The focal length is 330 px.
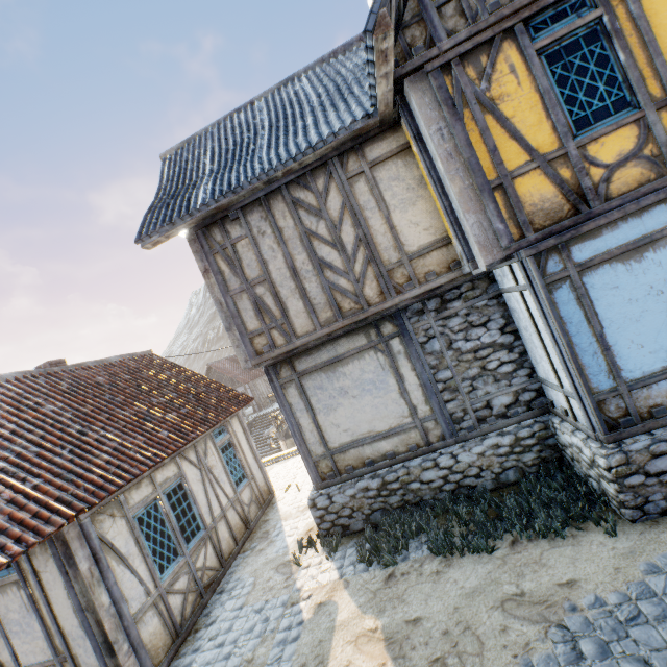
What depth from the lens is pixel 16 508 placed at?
191 inches

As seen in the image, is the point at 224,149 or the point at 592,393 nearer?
the point at 592,393

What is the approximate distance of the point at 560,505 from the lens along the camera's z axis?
516 cm

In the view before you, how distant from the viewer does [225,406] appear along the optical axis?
33.4ft

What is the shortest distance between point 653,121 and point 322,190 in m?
4.75

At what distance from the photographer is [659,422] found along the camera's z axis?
15.0 feet

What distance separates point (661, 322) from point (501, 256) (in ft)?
7.34

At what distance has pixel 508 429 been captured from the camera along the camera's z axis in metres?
6.31

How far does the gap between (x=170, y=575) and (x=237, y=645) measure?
1777mm

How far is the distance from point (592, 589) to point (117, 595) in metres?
6.65

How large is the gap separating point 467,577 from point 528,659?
4.15 ft

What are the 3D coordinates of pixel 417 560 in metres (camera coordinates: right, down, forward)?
(1.38, 3.73, 5.49)

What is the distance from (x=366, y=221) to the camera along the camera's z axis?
6.02 meters

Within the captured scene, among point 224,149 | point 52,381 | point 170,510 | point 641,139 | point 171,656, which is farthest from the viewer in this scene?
point 52,381

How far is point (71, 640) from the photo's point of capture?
5.10m

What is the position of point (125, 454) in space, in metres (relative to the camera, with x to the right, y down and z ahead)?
(-4.17, 2.44, 6.70)

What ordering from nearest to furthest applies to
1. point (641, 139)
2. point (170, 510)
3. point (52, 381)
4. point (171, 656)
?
point (641, 139), point (171, 656), point (170, 510), point (52, 381)

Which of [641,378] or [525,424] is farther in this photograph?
[525,424]

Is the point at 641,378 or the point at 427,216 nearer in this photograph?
the point at 641,378

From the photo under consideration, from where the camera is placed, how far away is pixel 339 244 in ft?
20.0

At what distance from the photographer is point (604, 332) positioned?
4.64 meters

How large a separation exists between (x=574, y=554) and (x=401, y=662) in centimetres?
263

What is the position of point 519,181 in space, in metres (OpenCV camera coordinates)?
(2.65, -2.16, 4.76)
